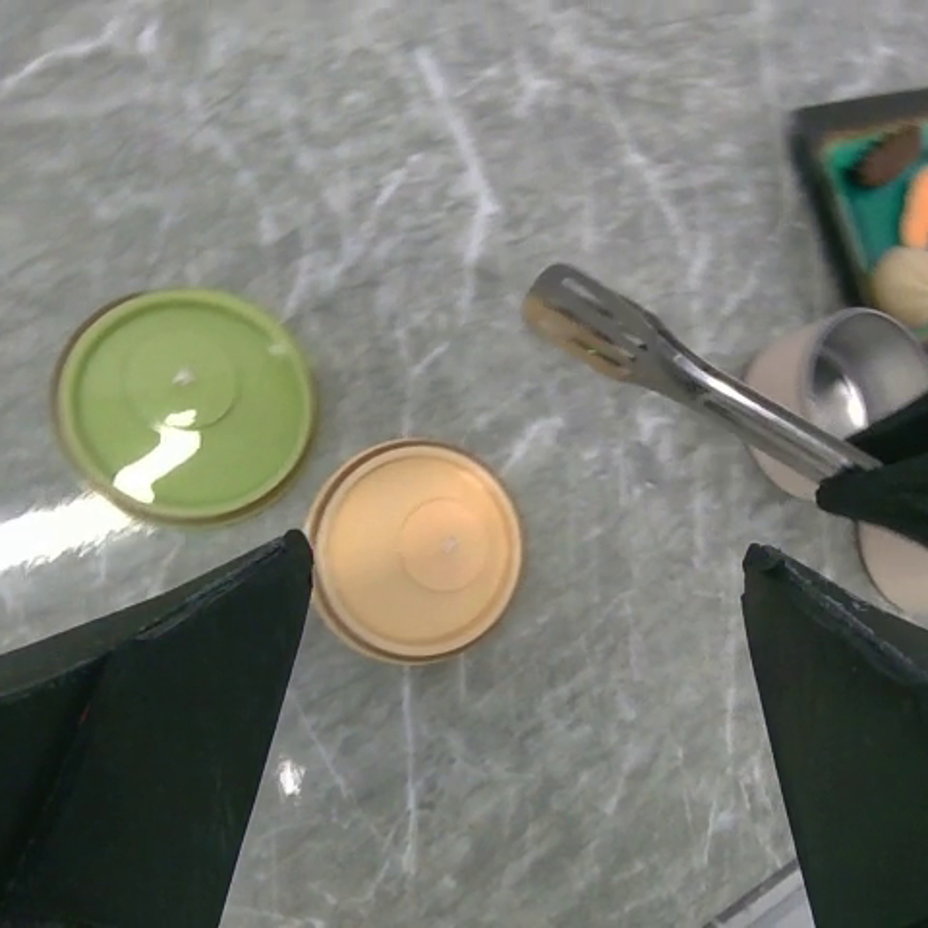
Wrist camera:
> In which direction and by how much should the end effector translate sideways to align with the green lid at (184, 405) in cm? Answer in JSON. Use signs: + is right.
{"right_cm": -16.5}
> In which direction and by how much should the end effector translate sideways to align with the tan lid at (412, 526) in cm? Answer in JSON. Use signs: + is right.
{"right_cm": -6.8}
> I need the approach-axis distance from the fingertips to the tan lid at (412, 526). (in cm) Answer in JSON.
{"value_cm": 13.9}
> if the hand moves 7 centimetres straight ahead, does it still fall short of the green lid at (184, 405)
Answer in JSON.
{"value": true}
